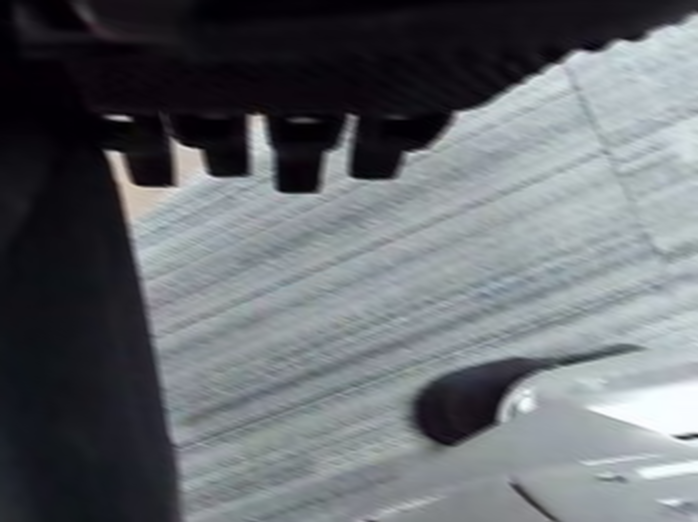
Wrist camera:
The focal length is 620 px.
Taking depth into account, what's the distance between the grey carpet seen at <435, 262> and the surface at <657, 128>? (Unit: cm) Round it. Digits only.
21
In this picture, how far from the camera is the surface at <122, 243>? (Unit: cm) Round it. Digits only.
7
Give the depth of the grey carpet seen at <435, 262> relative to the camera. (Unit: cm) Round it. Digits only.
61
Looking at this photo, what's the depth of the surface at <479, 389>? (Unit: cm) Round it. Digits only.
56
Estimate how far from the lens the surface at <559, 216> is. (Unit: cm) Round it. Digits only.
60
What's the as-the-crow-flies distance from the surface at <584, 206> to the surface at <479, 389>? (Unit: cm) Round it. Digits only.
19
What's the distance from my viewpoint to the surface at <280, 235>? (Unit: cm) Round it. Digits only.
63
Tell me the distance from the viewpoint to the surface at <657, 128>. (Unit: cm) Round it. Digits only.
60
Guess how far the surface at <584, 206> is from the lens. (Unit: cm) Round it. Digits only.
60
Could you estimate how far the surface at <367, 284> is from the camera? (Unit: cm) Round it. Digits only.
61
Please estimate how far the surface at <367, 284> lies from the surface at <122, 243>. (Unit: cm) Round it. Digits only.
55
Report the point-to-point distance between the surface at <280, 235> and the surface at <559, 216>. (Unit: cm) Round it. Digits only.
25
